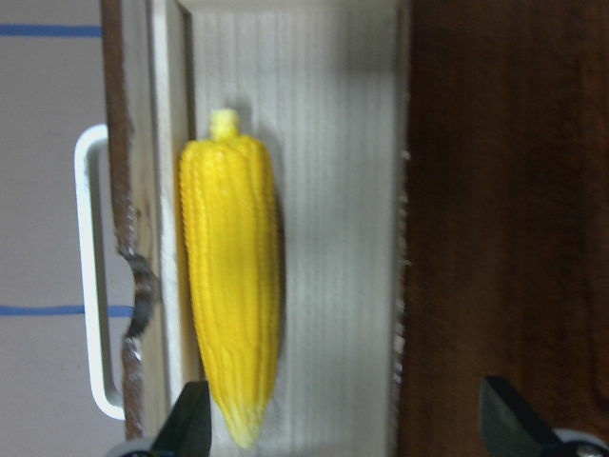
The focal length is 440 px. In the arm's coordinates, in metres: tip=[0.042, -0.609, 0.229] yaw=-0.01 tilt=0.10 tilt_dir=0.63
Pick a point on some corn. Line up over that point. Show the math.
Corn: at (226, 186)
Where the gripper would land: (314, 310)
Error right in the picture ≈ -0.047 m
Error up in the picture ≈ 0.078 m
Picture right, in the arm's axes = (cos(yaw), sin(yaw)) = (cos(-0.01), sin(-0.01)) = (1.000, -0.010)
Picture up, in the arm's axes = (-sin(yaw), cos(yaw)) = (0.010, 1.000)
Move = error right · picture right + error up · picture up = -0.047 · (1.000, -0.010) + 0.078 · (0.010, 1.000) = (-0.046, 0.078) m
Target = tip + move = (0.042, -0.609) + (-0.046, 0.078) = (-0.004, -0.531) m
Distance to move = √((-0.046)² + 0.078²) = 0.091 m
Already lined up (within 0.02 m)? 0.091 ≥ 0.02, so no
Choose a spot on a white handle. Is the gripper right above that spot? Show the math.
White handle: at (91, 142)
Where the gripper would land: (314, 310)
Error right in the picture ≈ -0.118 m
Error up in the picture ≈ 0.103 m
Picture right, in the arm's axes = (cos(yaw), sin(yaw)) = (cos(-0.01), sin(-0.01)) = (1.000, -0.010)
Picture up, in the arm's axes = (-sin(yaw), cos(yaw)) = (0.010, 1.000)
Move = error right · picture right + error up · picture up = -0.118 · (1.000, -0.010) + 0.103 · (0.010, 1.000) = (-0.117, 0.104) m
Target = tip + move = (0.042, -0.609) + (-0.117, 0.104) = (-0.075, -0.505) m
Distance to move = √((-0.117)² + 0.104²) = 0.157 m
Lined up (within 0.02 m)? 0.157 ≥ 0.02, so no
